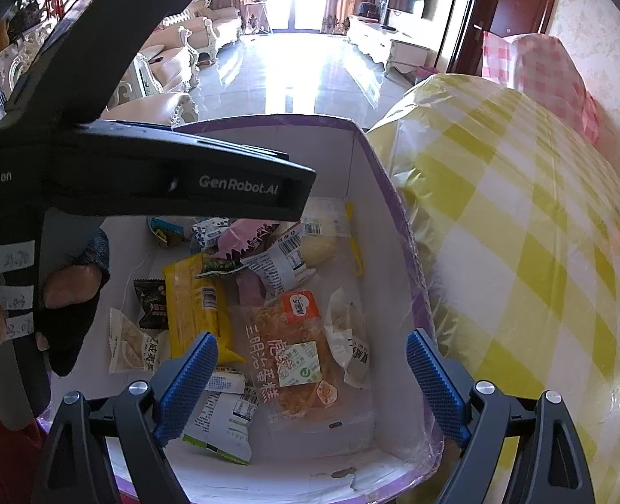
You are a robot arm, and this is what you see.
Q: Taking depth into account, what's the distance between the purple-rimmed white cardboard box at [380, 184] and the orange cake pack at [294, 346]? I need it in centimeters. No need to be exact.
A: approximately 15 cm
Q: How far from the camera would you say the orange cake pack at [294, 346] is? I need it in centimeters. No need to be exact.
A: approximately 19 cm
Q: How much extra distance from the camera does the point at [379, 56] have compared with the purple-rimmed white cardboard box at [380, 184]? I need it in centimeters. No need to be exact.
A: approximately 225 cm
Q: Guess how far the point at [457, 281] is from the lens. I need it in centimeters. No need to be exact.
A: approximately 14 cm
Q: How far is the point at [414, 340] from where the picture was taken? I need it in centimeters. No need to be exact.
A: approximately 10 cm
